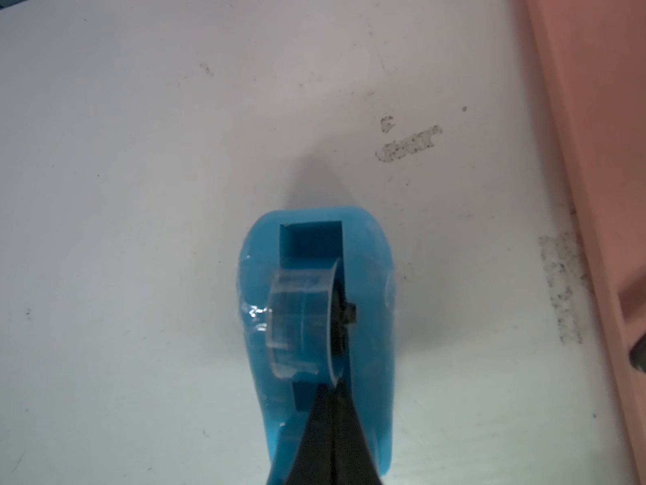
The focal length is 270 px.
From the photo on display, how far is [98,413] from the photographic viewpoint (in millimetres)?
137

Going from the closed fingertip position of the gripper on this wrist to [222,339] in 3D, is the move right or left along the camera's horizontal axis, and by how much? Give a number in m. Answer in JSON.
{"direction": "left", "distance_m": 0.052}

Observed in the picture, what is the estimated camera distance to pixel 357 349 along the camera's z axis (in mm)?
92

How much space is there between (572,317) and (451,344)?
5.3 cm

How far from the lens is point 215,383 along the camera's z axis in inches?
5.20

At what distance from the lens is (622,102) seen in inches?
4.60

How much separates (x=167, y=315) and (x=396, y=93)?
0.503 feet

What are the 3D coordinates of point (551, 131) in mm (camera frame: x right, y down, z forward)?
(106, -48, 122)

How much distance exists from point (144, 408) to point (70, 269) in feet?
0.254

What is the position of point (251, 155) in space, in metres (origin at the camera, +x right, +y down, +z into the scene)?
(-0.036, -0.042, 0.140)

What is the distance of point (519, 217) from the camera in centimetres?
12.1

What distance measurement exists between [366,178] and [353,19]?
0.259ft

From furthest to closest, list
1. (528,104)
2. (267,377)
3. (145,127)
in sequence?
(145,127) → (528,104) → (267,377)

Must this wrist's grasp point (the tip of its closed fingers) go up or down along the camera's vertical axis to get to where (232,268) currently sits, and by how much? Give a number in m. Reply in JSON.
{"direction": "up", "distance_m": 0.038}

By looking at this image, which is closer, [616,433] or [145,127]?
[616,433]

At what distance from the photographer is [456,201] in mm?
125

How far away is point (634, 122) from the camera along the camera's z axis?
11.5 centimetres

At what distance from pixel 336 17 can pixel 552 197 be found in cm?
13.4

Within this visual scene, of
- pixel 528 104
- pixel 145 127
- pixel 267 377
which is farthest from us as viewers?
pixel 145 127

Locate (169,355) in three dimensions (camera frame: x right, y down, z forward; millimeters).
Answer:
(-75, 51, 136)

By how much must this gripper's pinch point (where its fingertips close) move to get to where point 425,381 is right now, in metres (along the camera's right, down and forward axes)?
(0.043, 0.008, 0.025)

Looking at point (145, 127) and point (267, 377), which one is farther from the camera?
point (145, 127)

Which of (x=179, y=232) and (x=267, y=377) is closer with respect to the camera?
(x=267, y=377)

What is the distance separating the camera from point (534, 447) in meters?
0.113

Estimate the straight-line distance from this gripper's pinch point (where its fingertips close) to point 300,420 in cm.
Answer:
1.7

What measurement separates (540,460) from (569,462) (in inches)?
0.45

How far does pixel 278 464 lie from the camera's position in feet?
0.304
